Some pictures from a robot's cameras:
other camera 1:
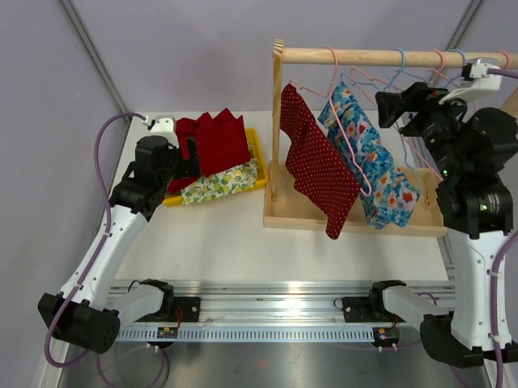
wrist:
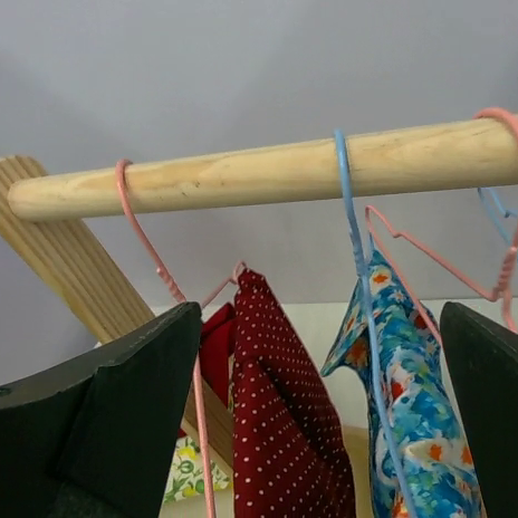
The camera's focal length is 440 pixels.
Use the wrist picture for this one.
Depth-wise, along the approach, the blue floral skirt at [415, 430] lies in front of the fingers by 30 mm.
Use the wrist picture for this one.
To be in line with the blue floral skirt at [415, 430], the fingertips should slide 71 mm to the right.
